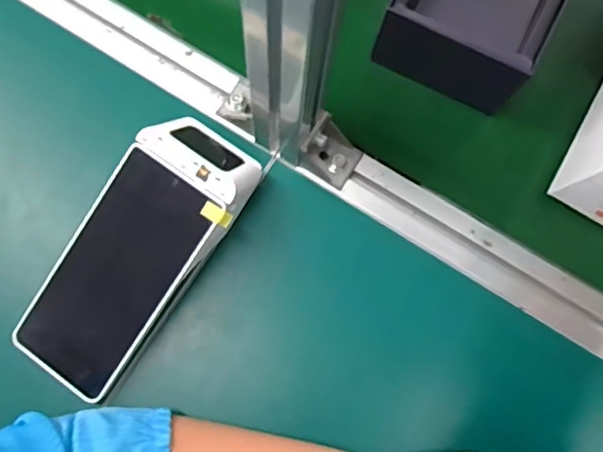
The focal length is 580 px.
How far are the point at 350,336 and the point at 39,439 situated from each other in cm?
22.4

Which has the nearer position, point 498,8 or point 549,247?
point 498,8

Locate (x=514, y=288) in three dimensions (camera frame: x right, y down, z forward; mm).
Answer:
(157, 46, 441)

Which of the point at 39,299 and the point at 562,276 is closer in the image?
the point at 39,299

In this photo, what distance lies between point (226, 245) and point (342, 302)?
0.098 m

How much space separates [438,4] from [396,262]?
199 mm

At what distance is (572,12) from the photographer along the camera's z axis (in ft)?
1.652

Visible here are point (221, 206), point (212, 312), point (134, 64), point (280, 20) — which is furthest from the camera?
point (134, 64)

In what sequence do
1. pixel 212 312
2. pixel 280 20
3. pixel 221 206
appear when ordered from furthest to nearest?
pixel 212 312 → pixel 221 206 → pixel 280 20

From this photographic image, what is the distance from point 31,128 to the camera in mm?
447

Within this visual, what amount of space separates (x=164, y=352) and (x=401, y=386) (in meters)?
0.178

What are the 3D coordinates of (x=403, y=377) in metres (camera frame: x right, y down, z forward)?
(0.076, 0.113, 0.440)

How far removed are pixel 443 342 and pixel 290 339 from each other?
0.114 metres

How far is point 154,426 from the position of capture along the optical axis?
36.0 centimetres

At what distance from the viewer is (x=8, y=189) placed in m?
0.440

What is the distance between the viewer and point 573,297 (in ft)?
1.450

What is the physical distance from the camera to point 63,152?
445 mm

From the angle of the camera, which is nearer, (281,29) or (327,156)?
(281,29)

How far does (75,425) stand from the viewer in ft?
1.156

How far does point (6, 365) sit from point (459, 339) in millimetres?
336

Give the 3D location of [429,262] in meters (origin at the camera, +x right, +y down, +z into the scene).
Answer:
(0.096, 0.027, 0.444)

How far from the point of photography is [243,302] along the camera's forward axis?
1.402 feet

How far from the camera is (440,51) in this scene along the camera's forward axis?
18.49 inches
